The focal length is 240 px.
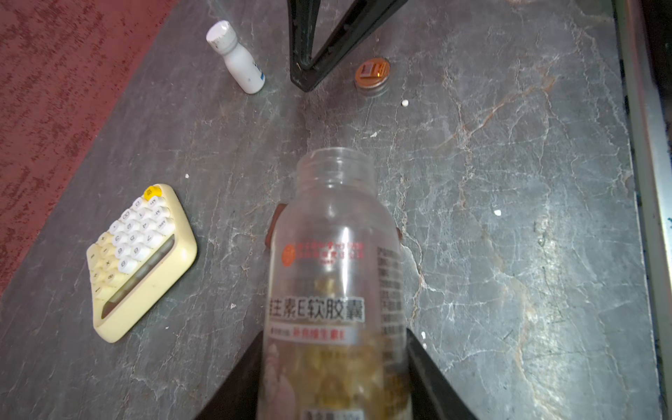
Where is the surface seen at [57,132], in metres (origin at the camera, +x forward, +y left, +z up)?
(0.409, 0.479, 0.124)

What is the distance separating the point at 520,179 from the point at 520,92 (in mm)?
79

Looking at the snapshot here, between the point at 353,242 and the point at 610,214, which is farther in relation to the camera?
the point at 610,214

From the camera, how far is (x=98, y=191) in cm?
36.9

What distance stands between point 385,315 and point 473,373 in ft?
0.429

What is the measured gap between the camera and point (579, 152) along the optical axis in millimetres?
175

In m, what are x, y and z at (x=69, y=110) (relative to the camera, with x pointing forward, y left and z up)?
(0.418, 0.469, 0.163)

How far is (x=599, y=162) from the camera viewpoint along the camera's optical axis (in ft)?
0.554

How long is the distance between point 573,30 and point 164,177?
0.474 metres

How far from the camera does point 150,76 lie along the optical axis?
1.468ft

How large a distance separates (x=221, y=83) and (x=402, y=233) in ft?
1.135

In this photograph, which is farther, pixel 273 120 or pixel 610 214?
pixel 273 120

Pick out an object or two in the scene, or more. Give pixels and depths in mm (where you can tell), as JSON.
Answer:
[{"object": "pills", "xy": [405, 104], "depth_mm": 241}, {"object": "clear bottle", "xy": [335, 254]}, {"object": "gold cap", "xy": [371, 72], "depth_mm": 251}]

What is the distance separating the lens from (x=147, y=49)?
1.644 feet

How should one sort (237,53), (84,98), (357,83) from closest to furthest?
(357,83) < (237,53) < (84,98)

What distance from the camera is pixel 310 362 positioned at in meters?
0.062

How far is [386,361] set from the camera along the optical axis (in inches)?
2.60

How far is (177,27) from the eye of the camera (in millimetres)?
486
